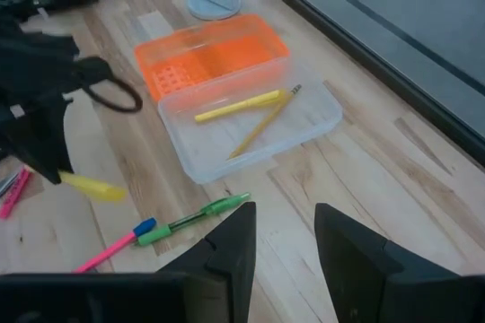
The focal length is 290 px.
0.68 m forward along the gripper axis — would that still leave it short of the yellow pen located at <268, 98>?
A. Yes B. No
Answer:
B.
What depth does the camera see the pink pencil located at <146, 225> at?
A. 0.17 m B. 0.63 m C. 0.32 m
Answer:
C.
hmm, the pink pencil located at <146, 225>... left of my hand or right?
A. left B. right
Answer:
A.
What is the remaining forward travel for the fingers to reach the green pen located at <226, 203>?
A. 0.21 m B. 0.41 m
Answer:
A.
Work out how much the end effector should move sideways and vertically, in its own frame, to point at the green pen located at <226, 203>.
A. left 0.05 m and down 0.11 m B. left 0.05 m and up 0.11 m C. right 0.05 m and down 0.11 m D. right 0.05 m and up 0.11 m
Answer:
A.
